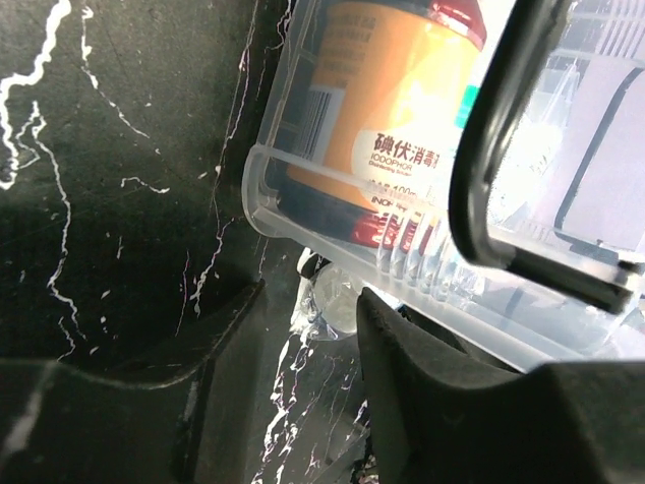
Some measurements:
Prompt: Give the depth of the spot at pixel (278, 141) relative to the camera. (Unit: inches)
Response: Depth: 4.5 in.

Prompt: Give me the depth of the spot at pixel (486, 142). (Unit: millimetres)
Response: It's roughly 50 mm from the lens.

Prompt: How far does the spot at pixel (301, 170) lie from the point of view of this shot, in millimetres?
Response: 110 mm, roughly.

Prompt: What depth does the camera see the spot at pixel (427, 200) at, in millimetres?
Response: 111 mm.

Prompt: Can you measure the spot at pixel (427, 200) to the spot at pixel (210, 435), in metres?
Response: I'd say 0.079 m.

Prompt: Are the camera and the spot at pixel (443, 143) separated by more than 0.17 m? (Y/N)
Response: N

